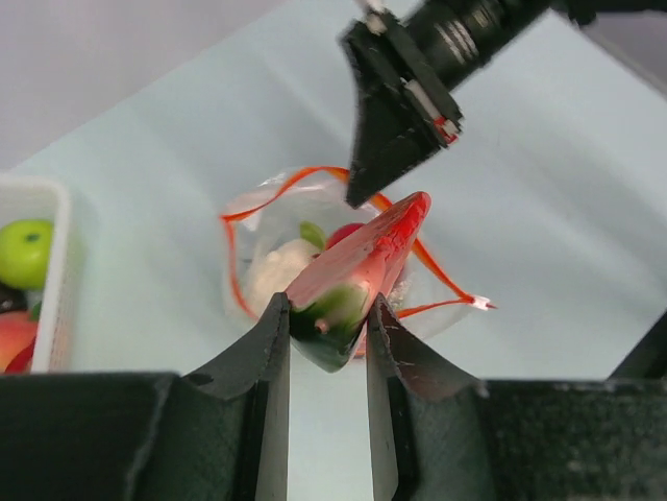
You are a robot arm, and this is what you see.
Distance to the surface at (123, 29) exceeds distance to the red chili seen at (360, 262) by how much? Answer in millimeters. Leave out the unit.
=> 364
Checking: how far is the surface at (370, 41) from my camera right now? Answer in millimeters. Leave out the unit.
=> 271
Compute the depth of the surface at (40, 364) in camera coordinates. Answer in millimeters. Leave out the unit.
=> 363
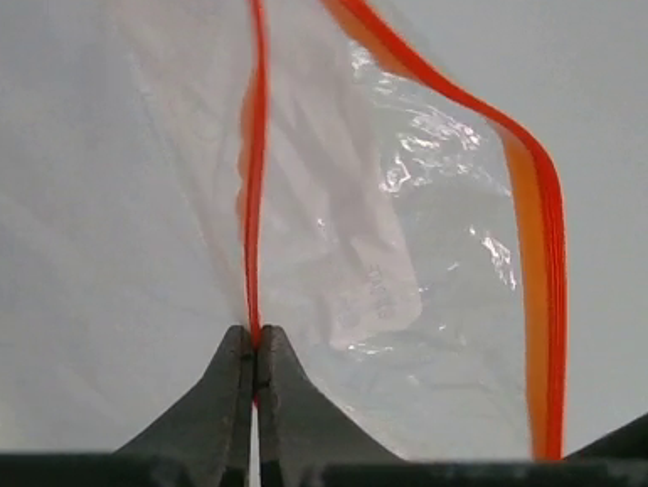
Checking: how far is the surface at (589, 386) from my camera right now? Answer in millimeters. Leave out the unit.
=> 389
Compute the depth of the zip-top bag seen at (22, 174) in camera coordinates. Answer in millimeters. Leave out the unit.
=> 276
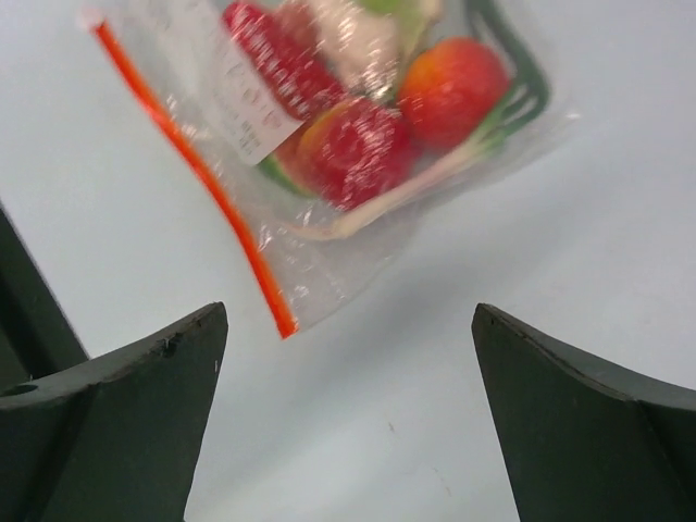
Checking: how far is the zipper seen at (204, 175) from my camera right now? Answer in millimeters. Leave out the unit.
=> 328
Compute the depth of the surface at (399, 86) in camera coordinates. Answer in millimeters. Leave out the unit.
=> 277
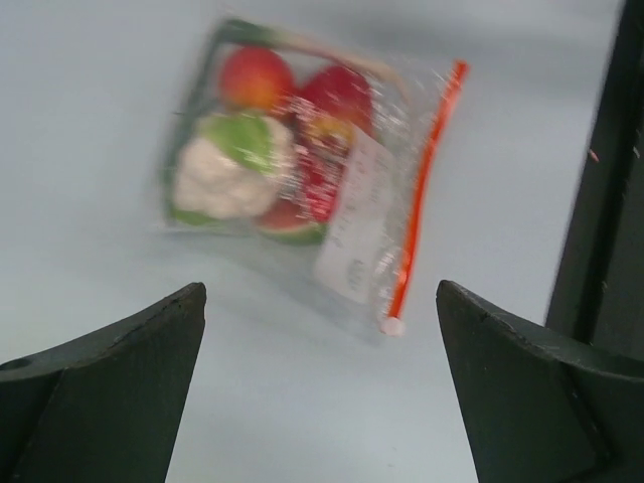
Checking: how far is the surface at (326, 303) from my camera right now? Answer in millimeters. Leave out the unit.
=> 378
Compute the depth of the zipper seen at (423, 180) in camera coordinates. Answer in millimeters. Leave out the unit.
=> 387
